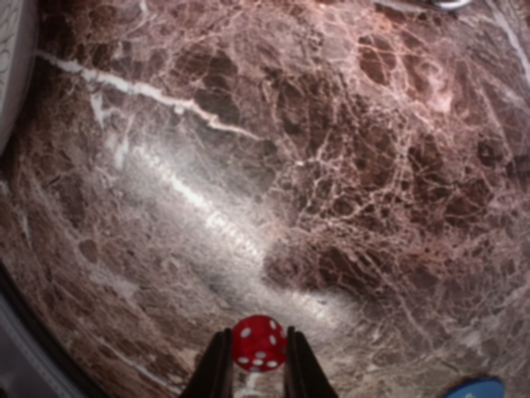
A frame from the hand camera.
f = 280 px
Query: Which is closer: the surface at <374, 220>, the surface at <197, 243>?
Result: The surface at <374, 220>.
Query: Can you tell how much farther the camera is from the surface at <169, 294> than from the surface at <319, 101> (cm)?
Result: Something like 3.7 centimeters.
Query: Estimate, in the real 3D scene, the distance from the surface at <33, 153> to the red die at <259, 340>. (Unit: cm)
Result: About 18.0 centimeters apart.
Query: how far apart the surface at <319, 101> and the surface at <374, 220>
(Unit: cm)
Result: 4.9 centimeters
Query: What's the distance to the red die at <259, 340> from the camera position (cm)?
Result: Depth: 8.5 centimeters.
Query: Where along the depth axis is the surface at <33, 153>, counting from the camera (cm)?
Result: Around 14.8 centimeters.
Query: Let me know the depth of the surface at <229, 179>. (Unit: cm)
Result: I'd say 11.4 centimeters.
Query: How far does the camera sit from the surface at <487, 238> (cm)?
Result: Close to 9.0 centimeters.
